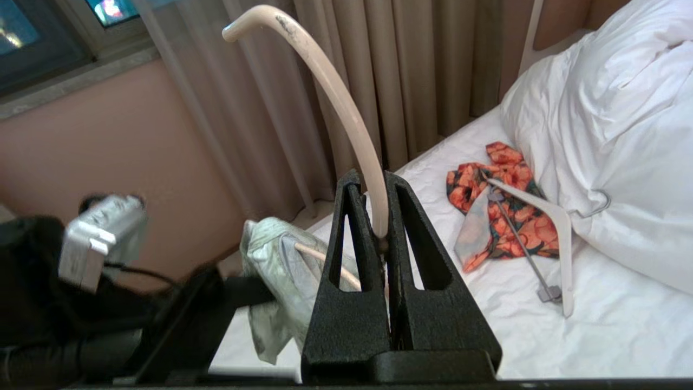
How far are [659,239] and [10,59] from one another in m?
1.94

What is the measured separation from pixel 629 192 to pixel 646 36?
0.36 metres

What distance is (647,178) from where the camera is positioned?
0.75 metres

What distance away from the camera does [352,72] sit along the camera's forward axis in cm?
171.1

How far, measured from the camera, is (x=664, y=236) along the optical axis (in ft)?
2.38

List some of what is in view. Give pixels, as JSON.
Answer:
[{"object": "hanger", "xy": [346, 108]}]

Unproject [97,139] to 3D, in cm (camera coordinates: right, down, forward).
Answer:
(-99.2, -22.7, 135.9)

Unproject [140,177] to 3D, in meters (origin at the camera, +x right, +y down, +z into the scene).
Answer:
(-0.920, -0.087, 1.530)

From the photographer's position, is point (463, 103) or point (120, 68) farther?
point (463, 103)

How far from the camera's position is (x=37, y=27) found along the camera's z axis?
1.16 m

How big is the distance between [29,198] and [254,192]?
3.100 ft

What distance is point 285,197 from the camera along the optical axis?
2.04 meters

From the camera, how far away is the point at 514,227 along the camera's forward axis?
3.106 ft

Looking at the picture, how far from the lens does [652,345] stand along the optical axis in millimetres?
700

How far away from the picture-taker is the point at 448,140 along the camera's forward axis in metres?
1.30

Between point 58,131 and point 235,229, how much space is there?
94.0 centimetres

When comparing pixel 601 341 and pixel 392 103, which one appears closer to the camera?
pixel 601 341

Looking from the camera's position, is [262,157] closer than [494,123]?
No
